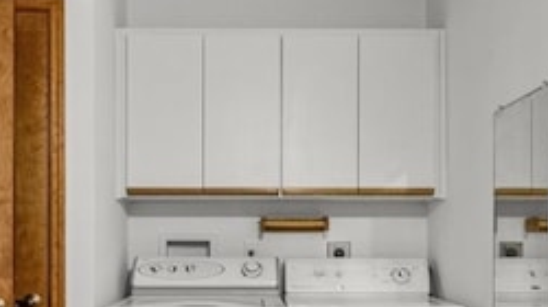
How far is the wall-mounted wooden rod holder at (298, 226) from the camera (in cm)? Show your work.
Endpoints: (258, 224), (329, 224)
Physical size ≈ 33.4 cm
Size in pixels = 329 - 258 = 71 px
Focal length ≈ 890 px
Distance = focal length × physical size / size in pixels = 890 × 33.4 / 71 = 418.7 cm
